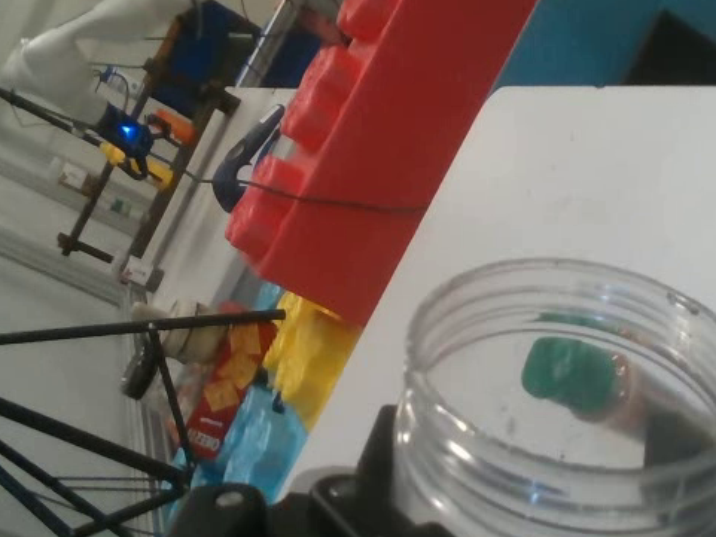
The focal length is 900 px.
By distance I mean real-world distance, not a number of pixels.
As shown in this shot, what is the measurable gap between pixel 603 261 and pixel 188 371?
0.795 metres

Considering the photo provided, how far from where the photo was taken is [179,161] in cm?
202.5

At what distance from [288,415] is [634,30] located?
61.0cm

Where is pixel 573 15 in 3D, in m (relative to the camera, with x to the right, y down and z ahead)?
(0.243, -0.285, 1.024)

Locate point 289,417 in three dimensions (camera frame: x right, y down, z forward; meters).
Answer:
(-0.084, 0.183, 1.099)

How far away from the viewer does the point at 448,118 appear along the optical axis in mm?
1012

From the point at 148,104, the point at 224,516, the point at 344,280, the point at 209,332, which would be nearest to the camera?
the point at 224,516

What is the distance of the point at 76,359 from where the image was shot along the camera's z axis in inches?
75.57

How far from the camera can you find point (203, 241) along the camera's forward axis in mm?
1694

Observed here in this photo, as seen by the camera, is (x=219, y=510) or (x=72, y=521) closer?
(x=219, y=510)

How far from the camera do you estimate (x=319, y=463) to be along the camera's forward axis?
0.751m

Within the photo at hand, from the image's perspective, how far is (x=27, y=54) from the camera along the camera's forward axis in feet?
4.666

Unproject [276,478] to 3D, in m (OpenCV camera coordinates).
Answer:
(-0.094, 0.242, 1.034)

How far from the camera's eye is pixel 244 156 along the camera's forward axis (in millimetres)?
1482

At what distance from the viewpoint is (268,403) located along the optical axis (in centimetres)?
114.2

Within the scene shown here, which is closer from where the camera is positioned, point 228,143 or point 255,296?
point 255,296

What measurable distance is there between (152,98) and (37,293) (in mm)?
573

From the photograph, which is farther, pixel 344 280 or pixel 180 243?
pixel 180 243

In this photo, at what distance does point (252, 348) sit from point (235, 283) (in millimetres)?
243

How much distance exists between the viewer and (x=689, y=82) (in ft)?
3.379

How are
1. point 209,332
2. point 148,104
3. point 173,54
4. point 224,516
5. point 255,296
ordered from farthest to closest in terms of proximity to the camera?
point 173,54, point 148,104, point 255,296, point 209,332, point 224,516

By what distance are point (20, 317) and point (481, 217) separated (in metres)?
1.579

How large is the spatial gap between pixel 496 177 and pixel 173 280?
3.886 feet
